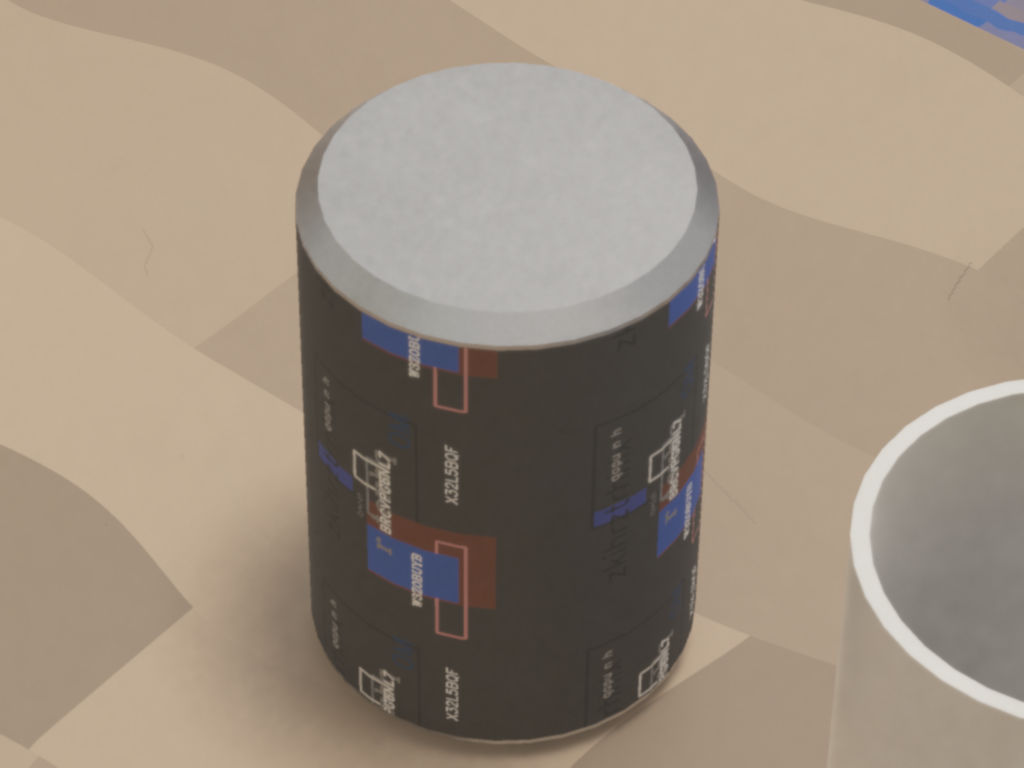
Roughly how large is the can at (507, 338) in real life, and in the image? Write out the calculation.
Physical span ≈ 12.6 cm
Edge pixels: (507, 63), (507, 743)
Span in the image = 743 - 63 = 680 px
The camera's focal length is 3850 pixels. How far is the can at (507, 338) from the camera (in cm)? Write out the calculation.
Distance from the camera = focal length · physical span / span in the image = 3850 · 12.6 / 680 = 71.3 cm
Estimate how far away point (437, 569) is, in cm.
68.5
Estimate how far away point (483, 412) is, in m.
0.655
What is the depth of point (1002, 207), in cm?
83.1
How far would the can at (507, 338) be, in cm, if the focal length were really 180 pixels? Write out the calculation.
Distance from the camera = focal length · physical span / span in the image = 180 · 12.6 / 680 = 3.3 cm
